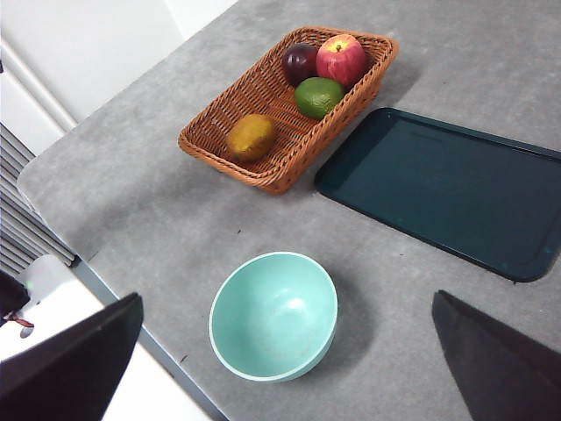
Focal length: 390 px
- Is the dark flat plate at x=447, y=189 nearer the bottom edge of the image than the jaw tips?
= no
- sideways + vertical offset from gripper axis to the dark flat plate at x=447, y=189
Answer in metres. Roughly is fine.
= right by 0.18 and down by 0.07
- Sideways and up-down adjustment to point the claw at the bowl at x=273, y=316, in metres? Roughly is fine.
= left by 0.01 and down by 0.17
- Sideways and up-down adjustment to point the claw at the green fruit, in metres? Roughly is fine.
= right by 0.04 and up by 0.02
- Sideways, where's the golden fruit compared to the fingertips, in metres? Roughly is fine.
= left by 0.05
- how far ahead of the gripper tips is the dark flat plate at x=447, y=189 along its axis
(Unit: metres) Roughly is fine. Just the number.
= 0.31
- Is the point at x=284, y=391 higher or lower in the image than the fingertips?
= lower
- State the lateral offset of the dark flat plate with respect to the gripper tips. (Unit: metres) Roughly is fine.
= right by 0.18
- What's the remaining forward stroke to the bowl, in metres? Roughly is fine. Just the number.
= 0.23
